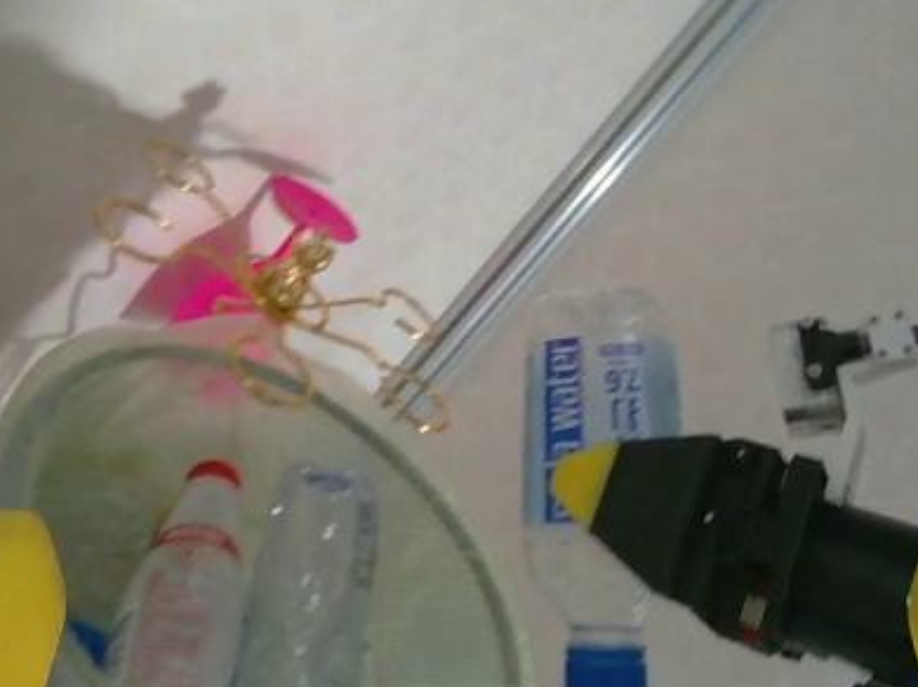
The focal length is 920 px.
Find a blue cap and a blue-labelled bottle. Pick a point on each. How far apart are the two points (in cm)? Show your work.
Blue cap: at (599, 671), depth ≈ 35.0 cm
Blue-labelled bottle: at (603, 365), depth ≈ 38.3 cm
Difference across the image ≈ 11.4 cm
Depth difference = 38.3 − 35.0 = 3.3 cm
Distance = √(difference across the image² + depth difference²) = √(11.4² + 3.3²) = 11.9 cm
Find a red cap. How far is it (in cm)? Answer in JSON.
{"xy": [210, 469], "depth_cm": 49.3}
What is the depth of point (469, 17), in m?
0.69
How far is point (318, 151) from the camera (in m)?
0.70
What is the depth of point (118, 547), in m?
0.45
